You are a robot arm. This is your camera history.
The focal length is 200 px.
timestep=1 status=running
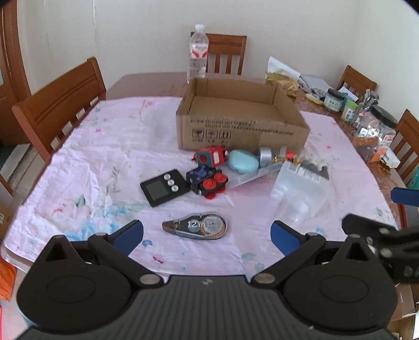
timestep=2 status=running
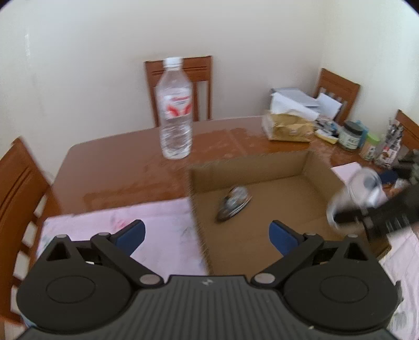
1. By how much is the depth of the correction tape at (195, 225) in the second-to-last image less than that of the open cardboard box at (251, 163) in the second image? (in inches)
2.9 inches.
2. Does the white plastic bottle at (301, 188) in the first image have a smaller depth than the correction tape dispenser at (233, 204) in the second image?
Yes.
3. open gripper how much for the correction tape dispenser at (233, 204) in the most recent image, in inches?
Approximately 1.3 inches.
